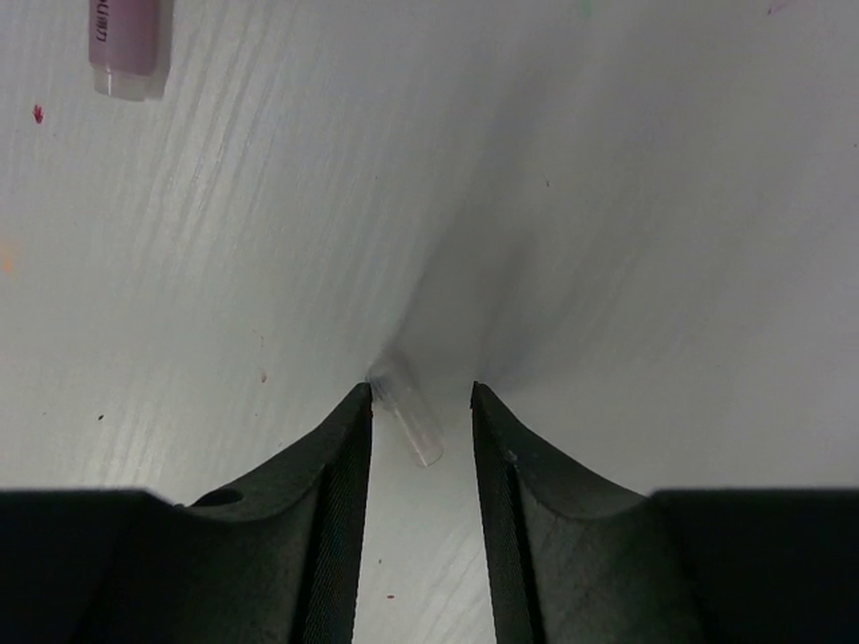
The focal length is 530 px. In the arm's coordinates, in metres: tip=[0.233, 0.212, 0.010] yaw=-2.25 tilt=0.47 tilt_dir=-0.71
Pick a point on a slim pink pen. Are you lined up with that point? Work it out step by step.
Slim pink pen: at (124, 26)
Where the gripper would land: (420, 389)
Gap right in the picture ~ -0.059 m
Gap up in the picture ~ 0.092 m
Picture right, in the arm's axes = (cos(yaw), sin(yaw)) = (cos(-2.25), sin(-2.25)) = (-0.628, -0.778)
Picture up, in the arm's axes = (-sin(yaw), cos(yaw)) = (0.778, -0.628)
Move = gap right * picture right + gap up * picture up = -0.059 * (-0.628, -0.778) + 0.092 * (0.778, -0.628) = (0.109, -0.012) m
Goal = tip + move = (0.233, 0.212) + (0.109, -0.012) = (0.342, 0.200) m
Distance to move = sqrt(0.109**2 + (-0.012)**2) = 0.110 m
Lined up (within 0.02 m)? 0.110 >= 0.02, so no
